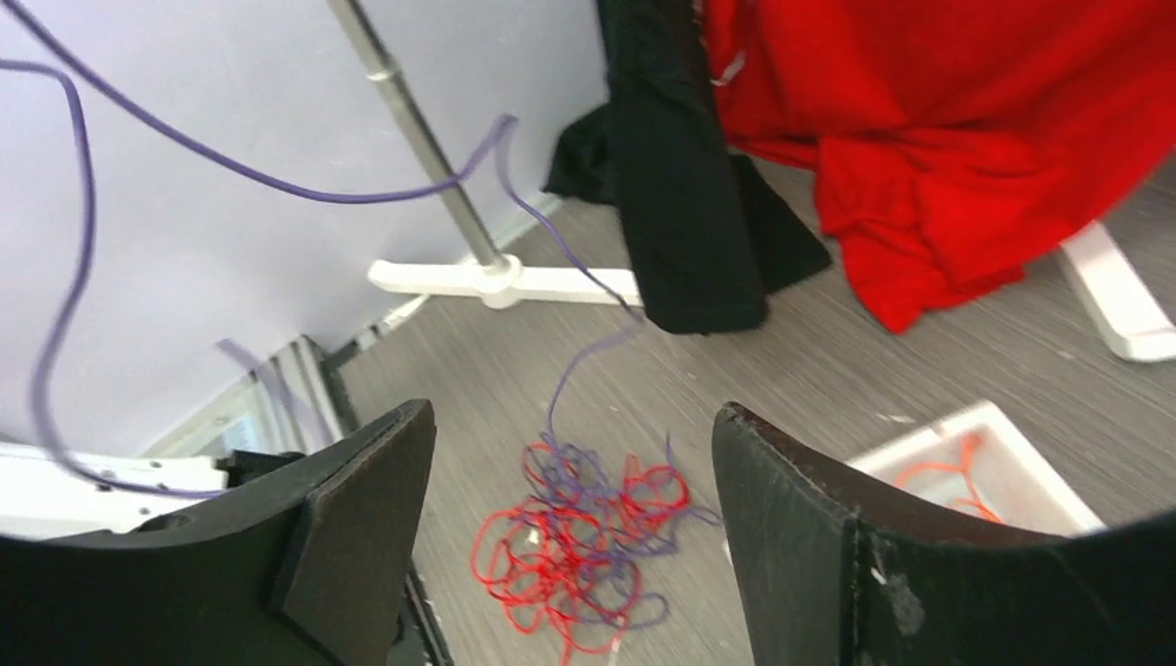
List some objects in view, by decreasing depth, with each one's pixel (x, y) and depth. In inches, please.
purple string: [275, 385], 27.8 in
purple string: [570, 471], 20.0 in
red cloth: [952, 146], 20.0 in
red string: [544, 562], 18.6 in
orange string: [971, 441], 14.4 in
black cloth: [706, 240], 13.9 in
white box: [1010, 476], 13.7 in

